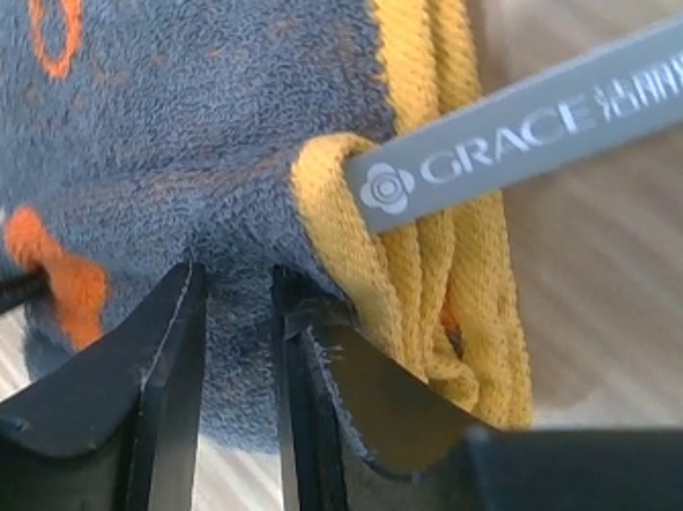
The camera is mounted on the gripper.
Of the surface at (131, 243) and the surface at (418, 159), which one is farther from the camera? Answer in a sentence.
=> The surface at (131, 243) is more distant.
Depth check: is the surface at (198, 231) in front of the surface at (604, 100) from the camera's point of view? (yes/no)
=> No
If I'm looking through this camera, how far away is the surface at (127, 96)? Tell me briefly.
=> Approximately 0.151 m.
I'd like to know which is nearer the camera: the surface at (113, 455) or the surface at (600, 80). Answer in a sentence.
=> The surface at (113, 455) is closer.
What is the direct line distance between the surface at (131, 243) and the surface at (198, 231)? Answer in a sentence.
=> It's about 0.020 m.
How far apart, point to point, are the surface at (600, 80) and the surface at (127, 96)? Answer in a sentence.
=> I'd say 0.088 m.
